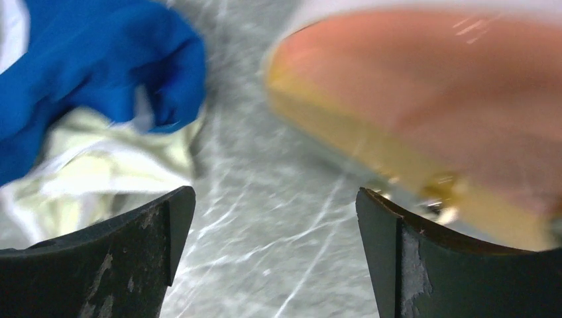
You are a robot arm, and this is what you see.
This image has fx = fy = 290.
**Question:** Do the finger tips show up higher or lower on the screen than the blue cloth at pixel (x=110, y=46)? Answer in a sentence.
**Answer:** In the 2D image, the finger tips appear lower than the blue cloth at pixel (x=110, y=46).

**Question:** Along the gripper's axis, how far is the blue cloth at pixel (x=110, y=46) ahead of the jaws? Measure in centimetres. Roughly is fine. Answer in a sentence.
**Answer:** Counting only the direction the gripper points, the blue cloth at pixel (x=110, y=46) is ahead of the jaw tips by 10 cm.

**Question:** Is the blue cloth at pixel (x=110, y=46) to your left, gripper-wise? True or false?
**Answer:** true

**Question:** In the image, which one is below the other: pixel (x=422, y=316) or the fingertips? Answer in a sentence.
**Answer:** In the image, pixel (x=422, y=316) is below the fingertips.

